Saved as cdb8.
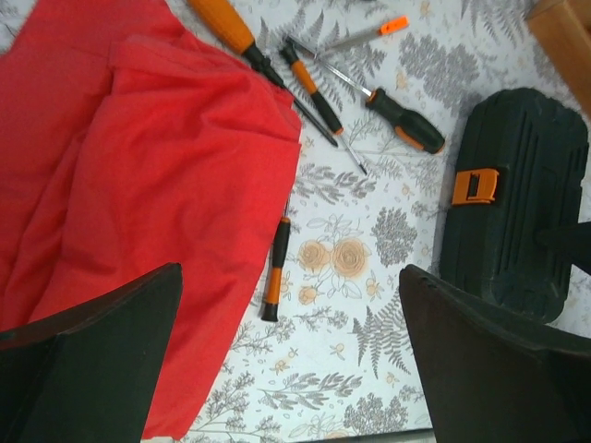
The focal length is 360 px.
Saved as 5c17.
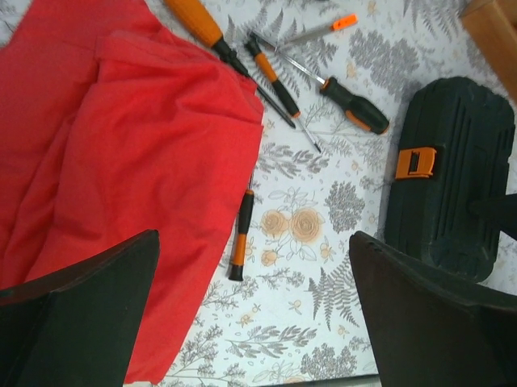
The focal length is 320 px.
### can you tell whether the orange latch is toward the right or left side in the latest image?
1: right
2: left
1

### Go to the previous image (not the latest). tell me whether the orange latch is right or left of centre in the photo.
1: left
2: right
2

